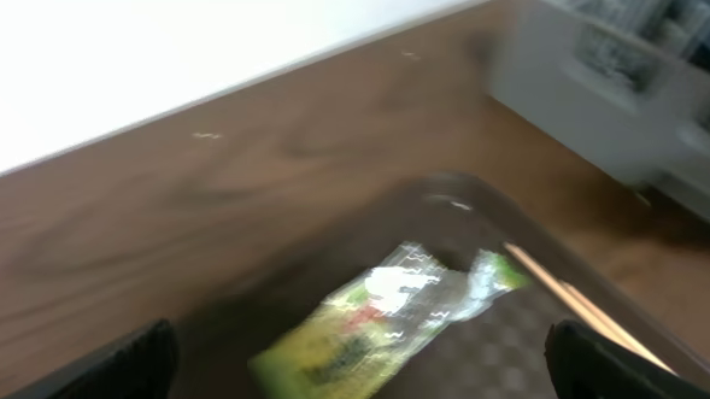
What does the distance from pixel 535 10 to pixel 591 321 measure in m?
0.244

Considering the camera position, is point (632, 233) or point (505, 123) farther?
point (505, 123)

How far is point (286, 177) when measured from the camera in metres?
0.319

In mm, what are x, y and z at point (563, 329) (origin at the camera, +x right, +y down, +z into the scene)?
(49, 30, 89)

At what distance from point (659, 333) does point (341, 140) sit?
27.0 cm

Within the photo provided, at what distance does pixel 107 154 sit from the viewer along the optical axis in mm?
330

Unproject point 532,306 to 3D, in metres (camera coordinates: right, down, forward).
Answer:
(0.117, 0.071, 0.253)

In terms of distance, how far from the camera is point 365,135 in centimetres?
35.1

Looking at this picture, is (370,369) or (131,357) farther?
(370,369)

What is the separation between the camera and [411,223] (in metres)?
0.292

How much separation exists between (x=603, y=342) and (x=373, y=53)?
0.402 m

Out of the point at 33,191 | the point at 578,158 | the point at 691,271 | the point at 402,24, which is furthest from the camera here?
the point at 402,24

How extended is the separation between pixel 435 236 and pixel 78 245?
0.253 meters

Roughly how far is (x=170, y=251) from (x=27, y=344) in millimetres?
92

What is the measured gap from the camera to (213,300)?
0.251m

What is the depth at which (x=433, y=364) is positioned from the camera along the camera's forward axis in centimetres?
23.0

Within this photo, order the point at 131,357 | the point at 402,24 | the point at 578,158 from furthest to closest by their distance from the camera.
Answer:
1. the point at 402,24
2. the point at 578,158
3. the point at 131,357

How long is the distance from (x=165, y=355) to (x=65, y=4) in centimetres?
28.7

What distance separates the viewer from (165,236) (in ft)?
0.927

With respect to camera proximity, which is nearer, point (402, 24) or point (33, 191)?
point (33, 191)

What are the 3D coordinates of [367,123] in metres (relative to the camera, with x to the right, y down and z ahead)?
(0.011, -0.070, 0.360)

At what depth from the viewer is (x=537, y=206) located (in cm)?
30.7

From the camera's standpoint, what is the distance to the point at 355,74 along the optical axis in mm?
407
